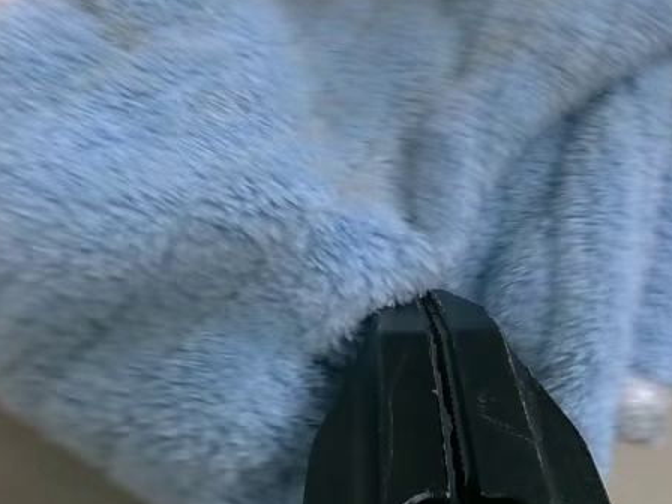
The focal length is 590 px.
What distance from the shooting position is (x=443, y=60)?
0.111m

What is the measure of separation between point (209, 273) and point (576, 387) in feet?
0.183

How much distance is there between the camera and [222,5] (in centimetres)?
11.4

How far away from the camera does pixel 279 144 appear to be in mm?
93

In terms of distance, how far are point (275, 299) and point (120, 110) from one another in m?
0.038

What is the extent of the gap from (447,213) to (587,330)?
0.028m

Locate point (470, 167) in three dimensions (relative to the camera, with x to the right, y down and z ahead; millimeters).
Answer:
(23, -14, 99)

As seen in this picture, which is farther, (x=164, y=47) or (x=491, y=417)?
(x=164, y=47)

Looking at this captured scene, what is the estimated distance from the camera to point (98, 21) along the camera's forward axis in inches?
3.99

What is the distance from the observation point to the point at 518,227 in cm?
9.8

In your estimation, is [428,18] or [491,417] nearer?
[491,417]

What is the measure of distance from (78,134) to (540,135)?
0.250 feet

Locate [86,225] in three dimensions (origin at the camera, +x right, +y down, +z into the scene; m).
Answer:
(-0.033, -0.003, 0.080)

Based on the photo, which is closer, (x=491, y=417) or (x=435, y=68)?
(x=491, y=417)

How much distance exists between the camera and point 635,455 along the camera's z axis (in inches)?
3.58

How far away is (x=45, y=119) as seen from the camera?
89 mm

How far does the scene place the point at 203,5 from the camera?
0.365 feet

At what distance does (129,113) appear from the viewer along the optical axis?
9.1cm

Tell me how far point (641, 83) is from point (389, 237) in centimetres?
6.1

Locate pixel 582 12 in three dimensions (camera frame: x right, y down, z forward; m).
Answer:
(0.046, -0.044, 0.107)

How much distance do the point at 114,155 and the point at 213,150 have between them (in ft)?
0.046
